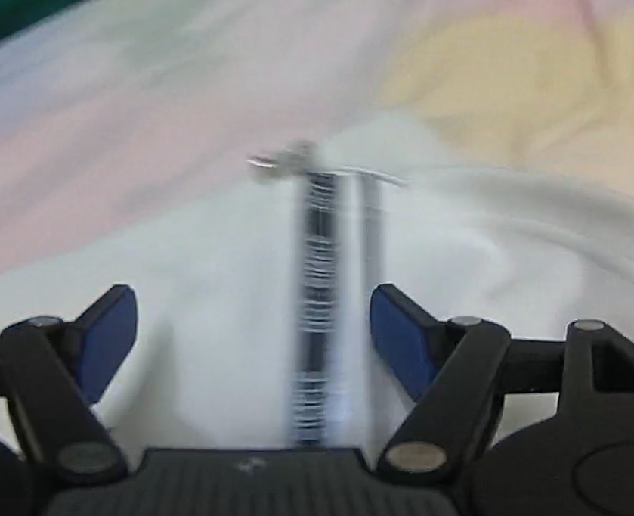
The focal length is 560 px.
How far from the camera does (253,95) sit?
12.55 inches

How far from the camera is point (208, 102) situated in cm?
32.0

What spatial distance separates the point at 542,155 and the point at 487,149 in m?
0.028

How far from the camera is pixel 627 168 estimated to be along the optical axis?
243 millimetres

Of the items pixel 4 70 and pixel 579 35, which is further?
pixel 4 70

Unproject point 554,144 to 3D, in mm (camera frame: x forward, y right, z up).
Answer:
(261, 120, 52)

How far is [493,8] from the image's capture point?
0.343m

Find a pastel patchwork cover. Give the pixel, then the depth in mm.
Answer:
(509, 57), 308 mm

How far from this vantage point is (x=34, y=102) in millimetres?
346

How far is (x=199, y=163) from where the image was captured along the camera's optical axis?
28.8 centimetres

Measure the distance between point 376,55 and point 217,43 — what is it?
0.112 meters

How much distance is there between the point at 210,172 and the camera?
0.282m

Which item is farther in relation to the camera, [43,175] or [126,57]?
[126,57]

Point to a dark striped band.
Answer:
(317, 298)

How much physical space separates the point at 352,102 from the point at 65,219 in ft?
0.550

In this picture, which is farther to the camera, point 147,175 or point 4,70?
point 4,70

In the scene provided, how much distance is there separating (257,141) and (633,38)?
24.8cm

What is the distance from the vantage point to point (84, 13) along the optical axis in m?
0.412

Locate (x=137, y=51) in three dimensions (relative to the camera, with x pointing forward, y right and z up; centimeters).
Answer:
(36.6, -12.7, 14.4)
